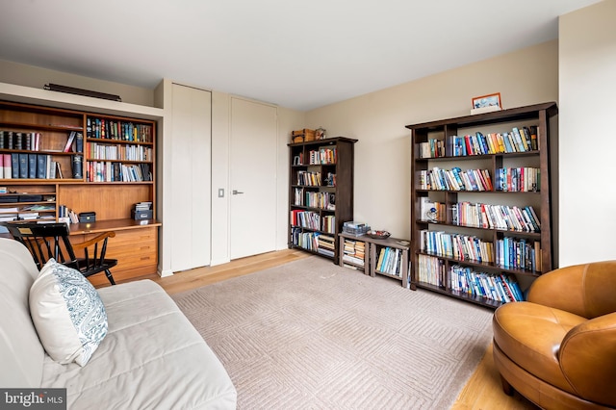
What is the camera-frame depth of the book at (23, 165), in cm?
279.1
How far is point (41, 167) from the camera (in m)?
2.91
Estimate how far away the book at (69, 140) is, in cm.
306.1
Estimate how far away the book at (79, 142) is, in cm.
306.8
